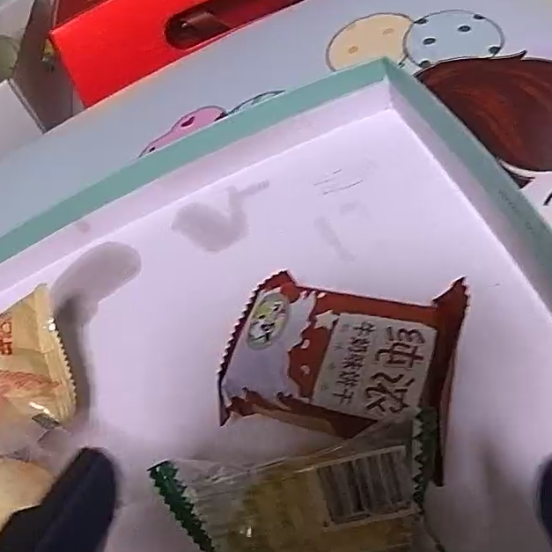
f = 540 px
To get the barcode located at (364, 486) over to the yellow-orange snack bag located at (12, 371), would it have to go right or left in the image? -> left
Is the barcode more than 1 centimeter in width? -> Yes.
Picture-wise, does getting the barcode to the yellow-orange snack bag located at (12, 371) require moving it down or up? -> up
